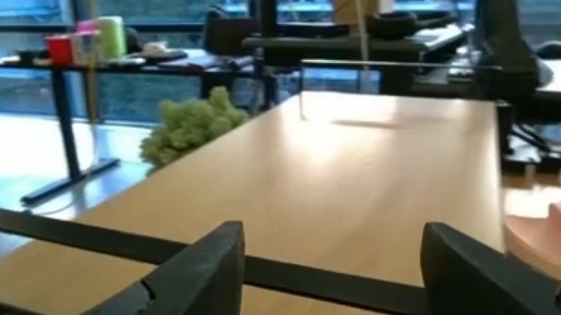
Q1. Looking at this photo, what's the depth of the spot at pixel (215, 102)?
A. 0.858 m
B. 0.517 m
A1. B

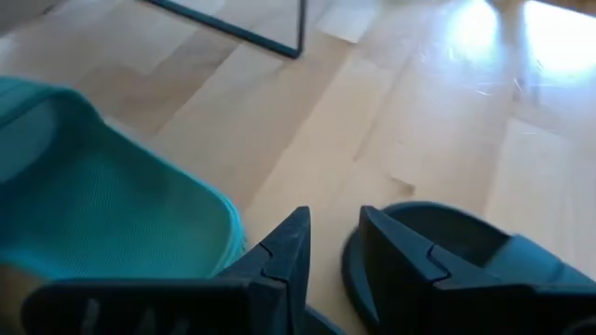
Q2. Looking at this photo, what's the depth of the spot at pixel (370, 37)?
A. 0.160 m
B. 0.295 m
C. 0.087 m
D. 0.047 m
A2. B

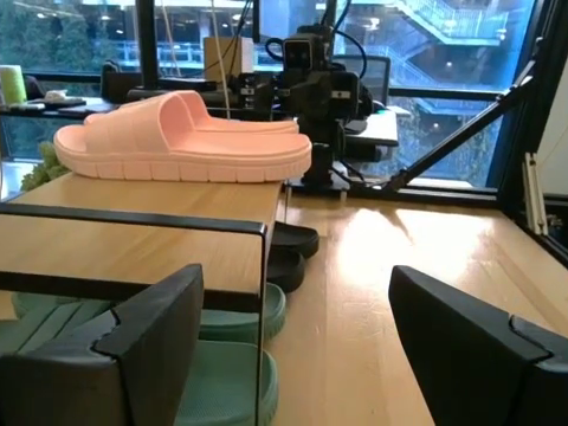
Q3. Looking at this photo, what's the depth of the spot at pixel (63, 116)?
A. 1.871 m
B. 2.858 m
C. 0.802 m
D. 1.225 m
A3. A

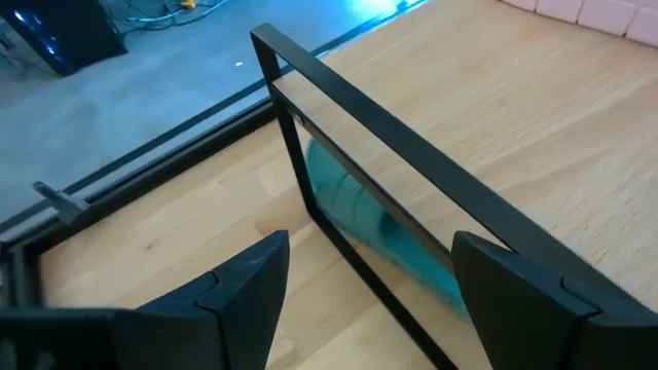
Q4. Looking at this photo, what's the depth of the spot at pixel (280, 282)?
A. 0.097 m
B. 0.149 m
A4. A

